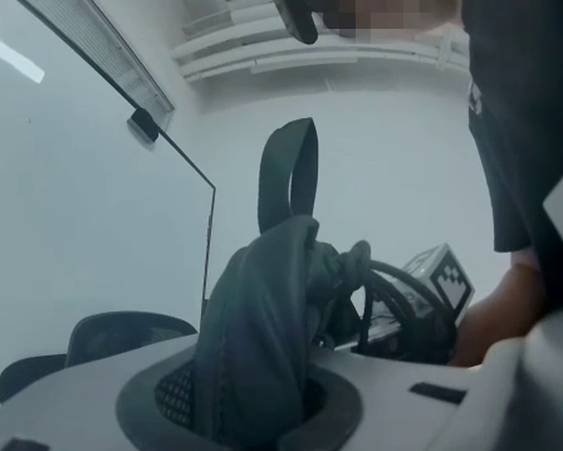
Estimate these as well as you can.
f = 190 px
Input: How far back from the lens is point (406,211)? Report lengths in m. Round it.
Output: 1.01 meters
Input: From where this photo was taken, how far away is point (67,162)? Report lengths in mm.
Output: 240 millimeters
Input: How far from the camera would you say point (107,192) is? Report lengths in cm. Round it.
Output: 35 centimeters
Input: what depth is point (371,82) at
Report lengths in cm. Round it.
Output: 141 centimeters
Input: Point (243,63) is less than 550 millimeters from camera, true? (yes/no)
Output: no
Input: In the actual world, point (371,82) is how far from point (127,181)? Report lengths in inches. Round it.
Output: 75 inches
